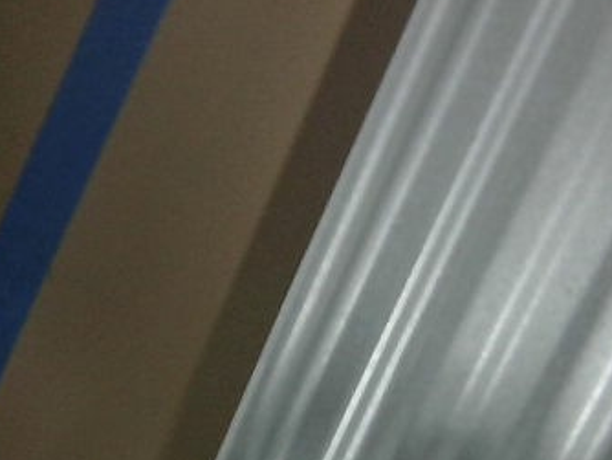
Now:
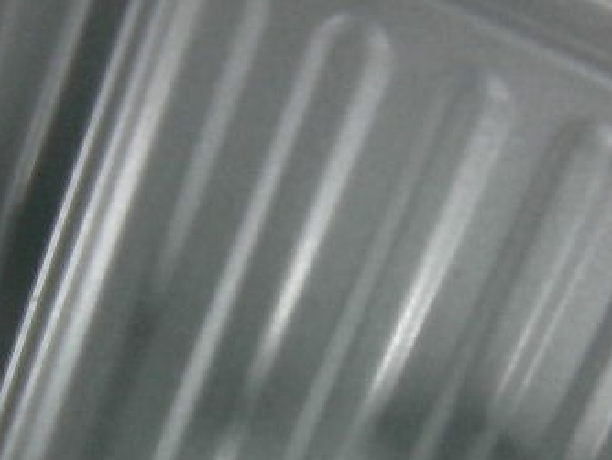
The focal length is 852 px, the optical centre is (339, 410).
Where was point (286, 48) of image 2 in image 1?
out of view
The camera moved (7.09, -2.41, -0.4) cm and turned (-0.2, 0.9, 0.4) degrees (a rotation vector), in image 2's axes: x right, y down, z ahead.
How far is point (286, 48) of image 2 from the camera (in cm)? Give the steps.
In image 1: out of view, so can't triangulate
Depth ≈ 13.2 cm
